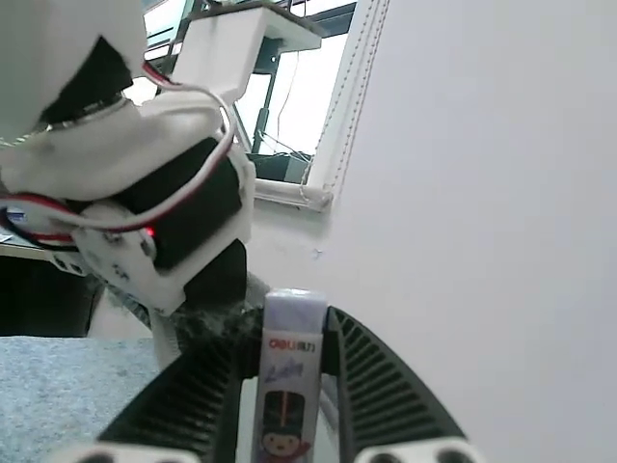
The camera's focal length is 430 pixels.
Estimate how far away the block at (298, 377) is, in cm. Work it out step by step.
Physical size ≈ 1.7 cm
Edges: (258, 374), (320, 380)
Apparent size = √((320 − 258)² + (380 − 374)²) = 62 px
Distance = focal length × physical size / apparent size = 430 × 1.7 / 62 = 11.8 cm
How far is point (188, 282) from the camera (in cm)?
13.5
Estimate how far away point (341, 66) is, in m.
0.73
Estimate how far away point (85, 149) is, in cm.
11.4
